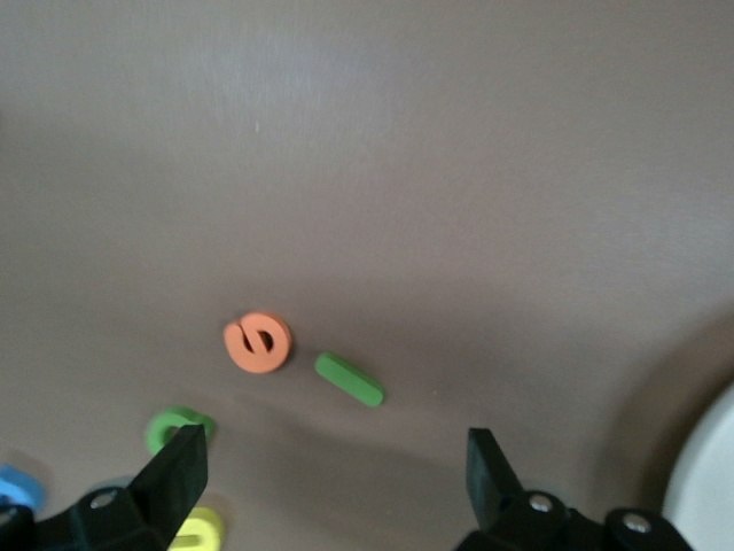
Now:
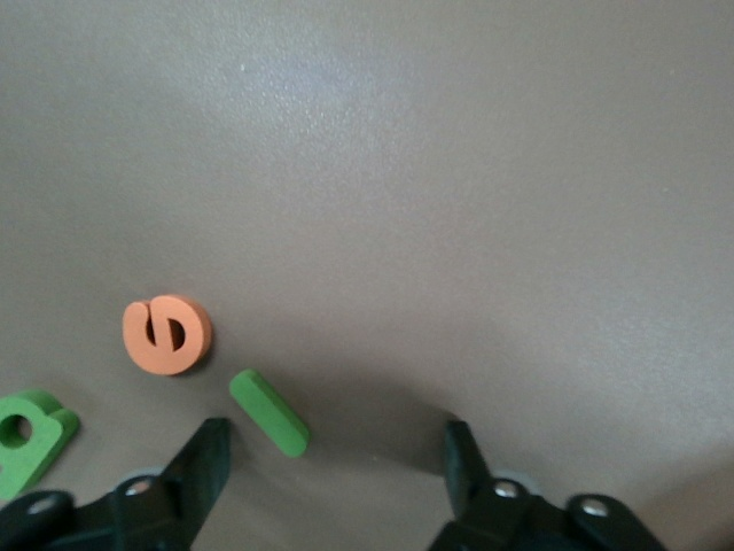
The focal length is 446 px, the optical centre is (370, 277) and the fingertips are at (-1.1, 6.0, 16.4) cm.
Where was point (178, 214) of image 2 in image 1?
[240, 251]
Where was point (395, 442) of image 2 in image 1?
[447, 378]
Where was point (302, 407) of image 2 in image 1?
[372, 369]
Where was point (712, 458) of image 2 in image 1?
[691, 328]
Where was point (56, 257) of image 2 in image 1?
[160, 307]
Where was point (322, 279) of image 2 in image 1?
[361, 270]
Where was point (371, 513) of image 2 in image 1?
[442, 434]
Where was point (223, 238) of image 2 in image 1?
[278, 260]
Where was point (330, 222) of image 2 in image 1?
[355, 225]
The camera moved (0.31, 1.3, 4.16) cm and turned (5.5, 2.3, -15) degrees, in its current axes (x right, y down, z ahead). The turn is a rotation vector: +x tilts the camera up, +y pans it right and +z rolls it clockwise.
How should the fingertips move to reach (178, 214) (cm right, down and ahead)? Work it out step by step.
Same point in image 1: (240, 251)
Lens distortion: small
With the camera's turn undone = (240, 251) rotated by (-5.5, -2.3, 15) degrees = (227, 258)
Disparity in x = 227 - 178 = 49 px
Pixels from centre = 227 - 370 = -143 px
Depth = (focal length · move right - pixels from centre · move ahead) / disparity = (446 · 0.31 - (-143) · 4.16) / 49 = (138.26 - (-594.88)) / 49 = 733.14 / 49 = 15.0 cm
Right of the camera = (x - centre x) · depth / focal length = (178 - 370) · 15.0 / 446 = -6.5 cm
Down from the camera = (y - centre y) · depth / focal length = (214 - 277) · 15.0 / 446 = -2.1 cm
Offset = (right, down, depth) - fingertips = (-6.5, -2.1, 15.0) - (-1.1, 6.0, 16.4) = (-5.4, -8.1, -1.4) cm
Between the fingers? no
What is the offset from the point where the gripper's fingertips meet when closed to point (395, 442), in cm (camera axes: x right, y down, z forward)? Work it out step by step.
Same point in image 1: (447, 378)
Lens distortion: small
With the camera's turn undone = (447, 378) rotated by (-5.5, -2.3, 15) degrees = (396, 438)
Disparity in y = 438 - 442 = -4 px, too small to triangulate
Depth by eye ≈ 15.0 cm
Right of the camera = (x - centre x) · depth / focal length = (395 - 370) · 15.0 / 446 = 0.8 cm
Down from the camera = (y - centre y) · depth / focal length = (442 - 277) · 15.0 / 446 = 5.5 cm
Offset = (right, down, depth) - fingertips = (0.8, 5.5, 15.0) - (-1.1, 6.0, 16.4) = (1.9, -0.5, -1.4) cm
Between the fingers? yes
